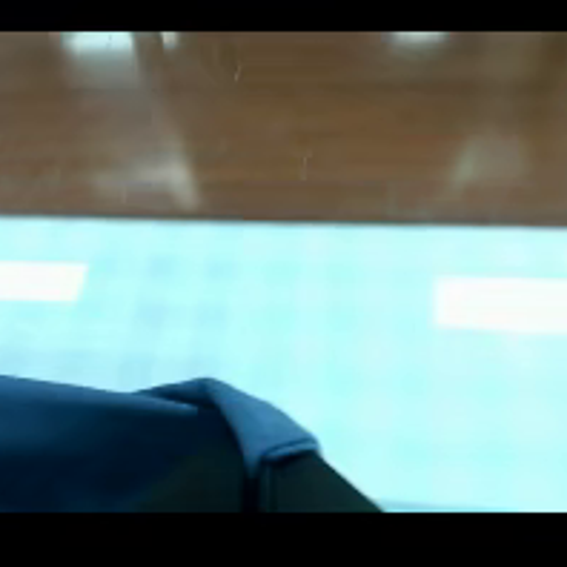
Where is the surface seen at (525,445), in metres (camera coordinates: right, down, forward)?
(0.242, 0.163, 0.669)

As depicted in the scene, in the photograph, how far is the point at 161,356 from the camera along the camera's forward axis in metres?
0.75

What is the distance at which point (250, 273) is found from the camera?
82.0 centimetres

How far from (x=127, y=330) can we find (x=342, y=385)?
0.26 metres

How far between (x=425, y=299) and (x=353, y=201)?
160 millimetres

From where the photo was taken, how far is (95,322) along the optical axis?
0.78 meters

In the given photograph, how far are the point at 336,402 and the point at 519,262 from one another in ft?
0.94

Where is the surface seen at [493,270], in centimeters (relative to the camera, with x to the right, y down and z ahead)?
(24.9, -1.5, 79.4)

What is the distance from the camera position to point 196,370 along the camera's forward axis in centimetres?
73.7

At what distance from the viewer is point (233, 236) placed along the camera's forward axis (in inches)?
33.67

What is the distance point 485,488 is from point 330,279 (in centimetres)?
29.7

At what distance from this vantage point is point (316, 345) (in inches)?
29.79

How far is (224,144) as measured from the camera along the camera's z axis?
850mm

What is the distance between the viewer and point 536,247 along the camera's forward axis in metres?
0.81

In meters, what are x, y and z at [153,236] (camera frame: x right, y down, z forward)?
(-0.172, -0.063, 0.863)

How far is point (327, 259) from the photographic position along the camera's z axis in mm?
827

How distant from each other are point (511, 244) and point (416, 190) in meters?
0.13

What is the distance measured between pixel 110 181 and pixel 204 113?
0.16 metres
